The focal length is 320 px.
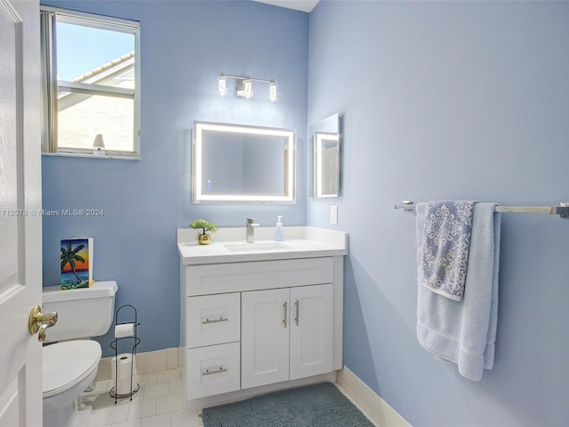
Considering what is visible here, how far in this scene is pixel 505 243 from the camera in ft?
3.60

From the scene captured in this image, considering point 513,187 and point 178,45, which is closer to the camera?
point 513,187

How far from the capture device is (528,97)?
3.36 ft

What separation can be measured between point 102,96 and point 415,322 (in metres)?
2.28

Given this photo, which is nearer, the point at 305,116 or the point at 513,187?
the point at 513,187

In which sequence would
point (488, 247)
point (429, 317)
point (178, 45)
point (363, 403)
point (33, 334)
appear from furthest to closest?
point (178, 45), point (363, 403), point (429, 317), point (488, 247), point (33, 334)

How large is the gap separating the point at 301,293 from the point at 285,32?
76.6 inches

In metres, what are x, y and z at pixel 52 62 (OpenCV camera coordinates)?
(-1.44, -0.93, 1.97)

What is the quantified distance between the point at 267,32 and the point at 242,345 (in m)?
2.20

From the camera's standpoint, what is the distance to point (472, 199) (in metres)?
1.21

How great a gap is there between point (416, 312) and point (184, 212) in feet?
5.17

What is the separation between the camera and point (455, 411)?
128 cm

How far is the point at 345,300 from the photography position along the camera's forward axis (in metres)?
2.02

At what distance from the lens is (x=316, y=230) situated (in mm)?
2396

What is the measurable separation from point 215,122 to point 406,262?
1.58m

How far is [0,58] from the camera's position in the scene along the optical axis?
0.63 m

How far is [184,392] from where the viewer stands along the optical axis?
1831 mm

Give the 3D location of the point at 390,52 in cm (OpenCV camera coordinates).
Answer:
(54, -82, 164)

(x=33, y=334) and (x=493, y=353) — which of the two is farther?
(x=493, y=353)

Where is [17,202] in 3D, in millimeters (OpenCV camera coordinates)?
(-582, -23, 692)

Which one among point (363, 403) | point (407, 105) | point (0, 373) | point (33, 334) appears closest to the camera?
point (0, 373)

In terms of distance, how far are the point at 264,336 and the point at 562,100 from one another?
1648mm

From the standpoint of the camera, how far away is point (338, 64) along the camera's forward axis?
2.10 m
